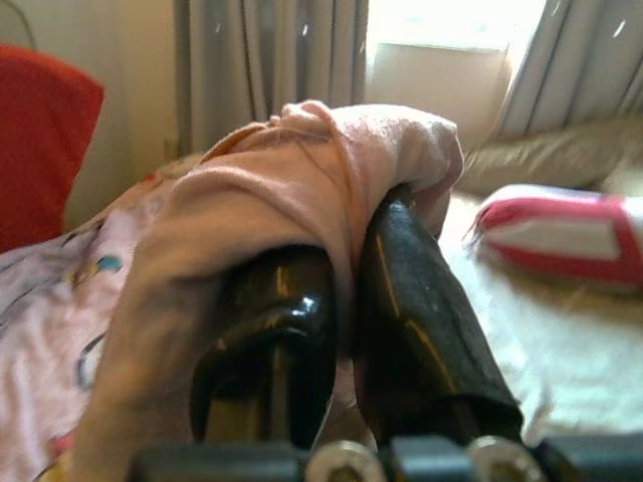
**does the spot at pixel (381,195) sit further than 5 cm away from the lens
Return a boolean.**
true

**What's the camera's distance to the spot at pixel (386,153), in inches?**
3.1 in

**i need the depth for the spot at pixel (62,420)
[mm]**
474 mm

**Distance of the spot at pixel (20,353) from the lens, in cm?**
59.6 cm

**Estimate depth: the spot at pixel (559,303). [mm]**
907 mm

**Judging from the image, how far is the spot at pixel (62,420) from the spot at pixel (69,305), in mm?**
310 mm

